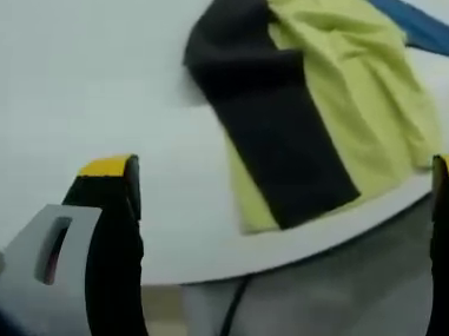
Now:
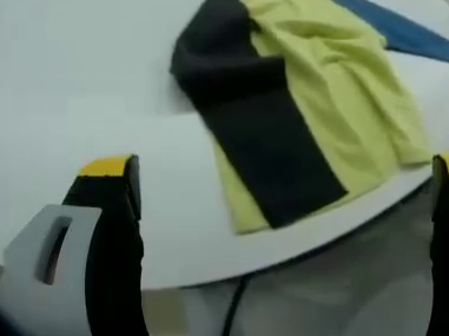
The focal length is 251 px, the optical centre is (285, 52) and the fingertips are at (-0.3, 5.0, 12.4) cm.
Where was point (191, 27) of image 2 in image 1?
[206, 17]
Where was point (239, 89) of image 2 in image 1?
[255, 82]
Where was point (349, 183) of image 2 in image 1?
[363, 185]
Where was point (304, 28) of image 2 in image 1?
[323, 21]
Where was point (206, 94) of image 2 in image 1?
[220, 88]
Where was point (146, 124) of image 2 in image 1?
[158, 119]
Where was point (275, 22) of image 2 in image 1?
[293, 14]
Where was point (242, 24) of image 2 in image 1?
[260, 14]
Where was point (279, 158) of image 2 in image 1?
[293, 156]
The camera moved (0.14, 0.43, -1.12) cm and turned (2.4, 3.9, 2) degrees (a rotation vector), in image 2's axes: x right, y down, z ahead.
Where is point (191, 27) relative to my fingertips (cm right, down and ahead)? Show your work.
In image 1: (206, 17)
Lens distortion: small
Without the rotation = (206, 17) rotated by (-2.4, -3.9, -2) degrees = (186, 30)
Shift in x = 186 - 191 = -5 px, too small to triangulate
Depth ≈ 29.1 cm
Right of the camera ≈ -11.5 cm
Down from the camera ≈ -3.0 cm
Offset = (right, down, depth) - fingertips = (-11.5, -3.0, 29.1) - (-0.3, 5.0, 12.4) = (-11.2, -8.0, 16.7) cm
Would closing now pinch that exact spot? no
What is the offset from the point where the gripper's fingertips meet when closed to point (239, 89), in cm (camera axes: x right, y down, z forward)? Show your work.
In image 1: (255, 82)
Lens distortion: small
Without the rotation = (255, 82) rotated by (-2.4, -3.9, -2) degrees = (239, 94)
Shift in y = 94 - 89 = 5 px, too small to triangulate
Depth ≈ 25.8 cm
Right of the camera = (x - centre x) * depth / focal length = (239 - 285) * 25.8 / 251 = -4.7 cm
Down from the camera = (y - centre y) * depth / focal length = (89 - 52) * 25.8 / 251 = 3.8 cm
Offset = (right, down, depth) - fingertips = (-4.7, 3.8, 25.8) - (-0.3, 5.0, 12.4) = (-4.4, -1.2, 13.4) cm
Would closing now pinch that exact spot? no
